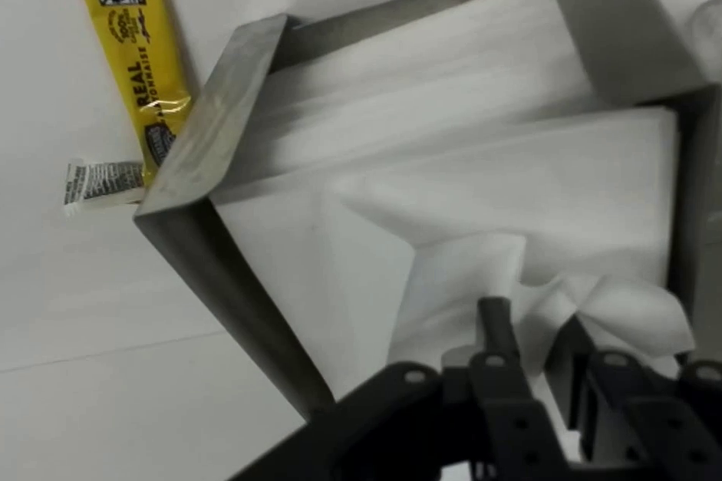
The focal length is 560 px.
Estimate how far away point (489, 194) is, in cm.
15.0
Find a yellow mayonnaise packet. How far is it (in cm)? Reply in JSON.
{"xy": [126, 8], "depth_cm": 20.5}
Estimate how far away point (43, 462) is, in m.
0.323
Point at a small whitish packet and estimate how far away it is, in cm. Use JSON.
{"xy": [103, 184], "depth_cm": 24.3}
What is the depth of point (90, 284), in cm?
31.8
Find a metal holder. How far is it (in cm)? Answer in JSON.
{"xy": [638, 61], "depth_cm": 13.0}
